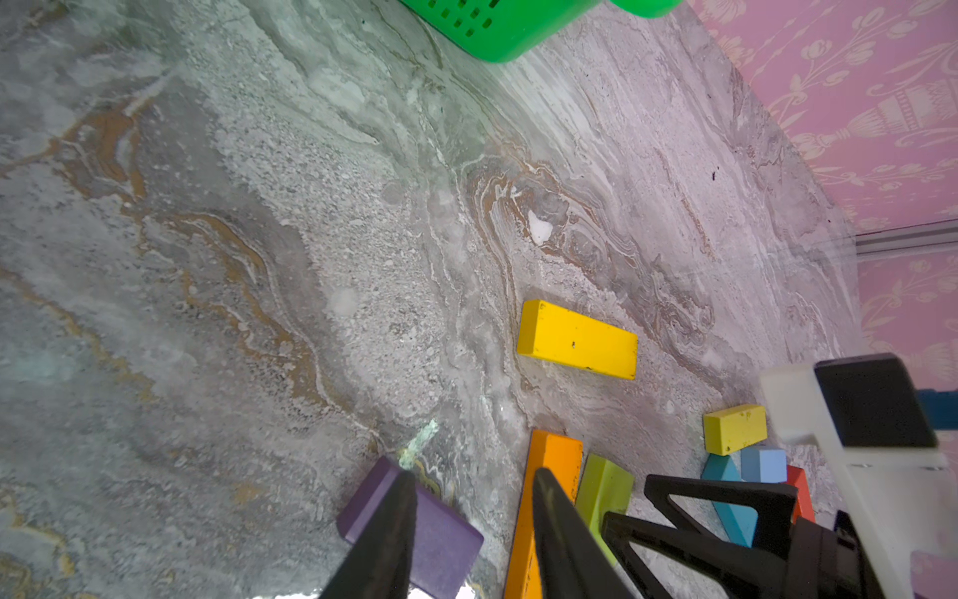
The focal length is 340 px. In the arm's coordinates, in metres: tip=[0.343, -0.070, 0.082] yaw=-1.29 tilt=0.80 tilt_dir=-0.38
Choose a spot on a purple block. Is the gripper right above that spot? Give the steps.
Purple block: pixel (445, 539)
Where the gripper would land: (393, 431)
Offset right in the picture ≈ 0.019 m
Offset up in the picture ≈ -0.042 m
Picture right, in the arm's axes = (cos(yaw), sin(yaw)) = (cos(-1.29), sin(-1.29)) = (0.277, -0.961)
Picture up, in the arm's axes = (-sin(yaw), cos(yaw)) = (0.961, 0.277)
Move = offset right × picture right + offset up × picture up = 0.019 × (0.277, -0.961) + (-0.042) × (0.961, 0.277) = (-0.035, -0.030) m
New position = tip + move = (0.343, -0.070) + (-0.035, -0.030) = (0.308, -0.100) m
Distance to move = √((-0.035)² + (-0.030)²) = 0.046 m
Lined up (within 0.02 m)? 0.046 ≥ 0.02, so no
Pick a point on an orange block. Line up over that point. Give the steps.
Orange block: pixel (558, 456)
Where the gripper would land: (393, 431)
Offset right in the picture ≈ 0.089 m
Offset up in the picture ≈ -0.021 m
Picture right, in the arm's axes = (cos(yaw), sin(yaw)) = (cos(-1.29), sin(-1.29)) = (0.277, -0.961)
Picture up, in the arm's axes = (-sin(yaw), cos(yaw)) = (0.961, 0.277)
Move = offset right × picture right + offset up × picture up = 0.089 × (0.277, -0.961) + (-0.021) × (0.961, 0.277) = (0.004, -0.091) m
New position = tip + move = (0.343, -0.070) + (0.004, -0.091) = (0.347, -0.161) m
Distance to move = √(0.004² + (-0.091)²) = 0.091 m
Lined up before the move (within 0.02 m)? 0.091 ≥ 0.02, so no
